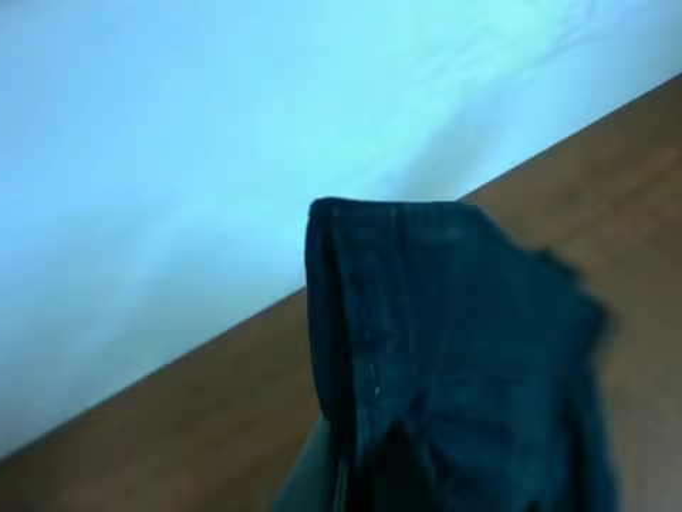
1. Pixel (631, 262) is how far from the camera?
Pixel (631, 262) sits about 0.435m away.
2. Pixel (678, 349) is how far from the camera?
Pixel (678, 349) sits about 0.385m away.
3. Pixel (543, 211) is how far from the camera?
Pixel (543, 211) sits about 0.492m away.
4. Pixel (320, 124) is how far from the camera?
Pixel (320, 124) sits about 0.382m away.
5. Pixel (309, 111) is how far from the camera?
Pixel (309, 111) sits about 0.368m away.
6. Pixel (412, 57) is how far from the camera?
Pixel (412, 57) sits about 0.370m away.
